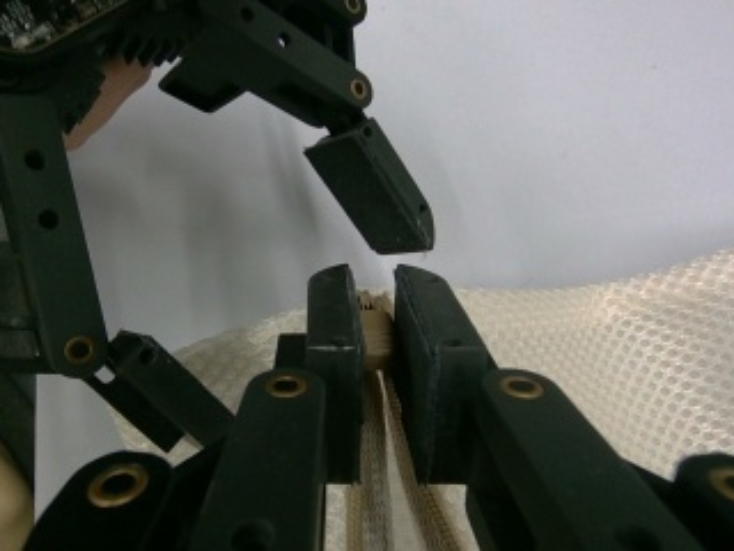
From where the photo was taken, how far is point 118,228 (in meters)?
0.175

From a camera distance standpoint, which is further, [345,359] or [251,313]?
[251,313]

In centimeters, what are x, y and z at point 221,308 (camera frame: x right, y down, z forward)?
(-5.0, 1.1, 16.6)

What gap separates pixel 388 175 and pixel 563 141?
0.104 meters

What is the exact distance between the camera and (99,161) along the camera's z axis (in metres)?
0.185

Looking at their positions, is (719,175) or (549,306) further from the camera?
(719,175)

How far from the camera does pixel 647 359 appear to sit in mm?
161

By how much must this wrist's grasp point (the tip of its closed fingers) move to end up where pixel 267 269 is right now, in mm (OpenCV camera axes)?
(-35, -8, 60)

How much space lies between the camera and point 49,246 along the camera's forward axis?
86mm

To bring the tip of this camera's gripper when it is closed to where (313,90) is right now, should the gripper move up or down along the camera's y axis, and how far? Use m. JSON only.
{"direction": "up", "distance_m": 0.052}

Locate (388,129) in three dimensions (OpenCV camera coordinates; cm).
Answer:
(0.8, -5.9, 20.2)

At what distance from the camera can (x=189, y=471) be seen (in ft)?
0.196

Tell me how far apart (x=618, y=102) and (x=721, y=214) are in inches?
2.38

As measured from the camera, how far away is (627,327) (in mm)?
166

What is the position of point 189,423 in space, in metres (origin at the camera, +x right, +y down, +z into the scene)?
(-0.036, 0.030, 0.097)

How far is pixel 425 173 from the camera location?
0.194 meters

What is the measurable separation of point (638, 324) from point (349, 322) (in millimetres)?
127

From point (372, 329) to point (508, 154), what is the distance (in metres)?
0.136

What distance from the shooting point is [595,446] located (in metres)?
0.057

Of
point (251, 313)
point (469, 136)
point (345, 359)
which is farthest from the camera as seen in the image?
point (469, 136)

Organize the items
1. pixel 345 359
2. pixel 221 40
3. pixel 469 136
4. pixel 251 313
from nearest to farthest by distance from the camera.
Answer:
pixel 345 359
pixel 221 40
pixel 251 313
pixel 469 136

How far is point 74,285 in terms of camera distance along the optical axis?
0.089 metres

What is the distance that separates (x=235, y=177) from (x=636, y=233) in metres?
0.151

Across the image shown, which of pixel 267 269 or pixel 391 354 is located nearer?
pixel 391 354

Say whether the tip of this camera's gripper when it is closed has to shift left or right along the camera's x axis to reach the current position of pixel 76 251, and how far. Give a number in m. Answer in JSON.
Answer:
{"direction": "left", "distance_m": 0.054}

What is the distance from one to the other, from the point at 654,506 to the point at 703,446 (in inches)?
4.73

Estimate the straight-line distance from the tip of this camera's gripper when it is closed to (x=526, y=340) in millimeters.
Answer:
69
